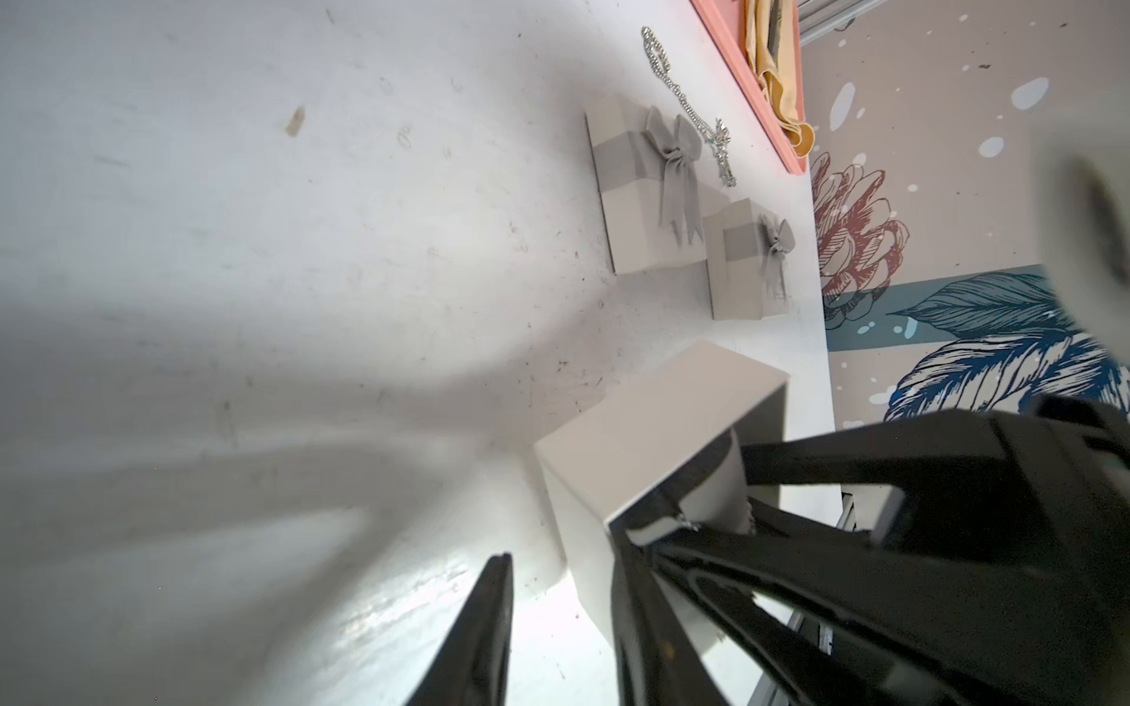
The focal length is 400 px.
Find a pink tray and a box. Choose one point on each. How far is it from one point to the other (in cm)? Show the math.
Pink tray: pixel (727, 23), depth: about 35.1 cm
Box: pixel (751, 243), depth: about 25.8 cm
Offset in the image plane: about 20.7 cm
Depth offset = 35.1 - 25.8 = 9.3 cm
Straight-line distance = sqrt(offset in the image plane^2 + depth offset^2) = sqrt(20.7^2 + 9.3^2) = 22.7 cm
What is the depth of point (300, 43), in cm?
9.9
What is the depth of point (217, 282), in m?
0.083
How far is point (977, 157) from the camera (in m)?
0.531
